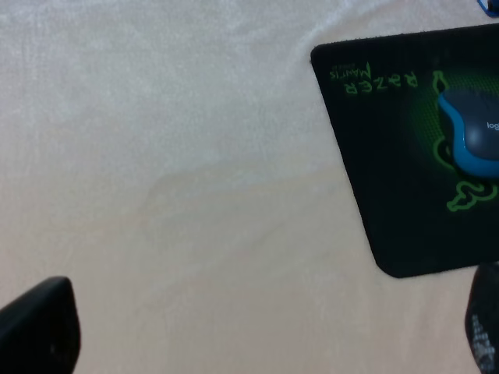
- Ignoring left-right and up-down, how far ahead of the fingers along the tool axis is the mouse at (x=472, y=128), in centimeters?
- 27.2 centimeters
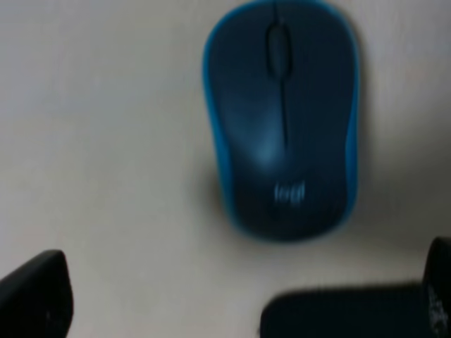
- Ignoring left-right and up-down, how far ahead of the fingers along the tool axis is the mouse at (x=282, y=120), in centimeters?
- 4.4 centimeters
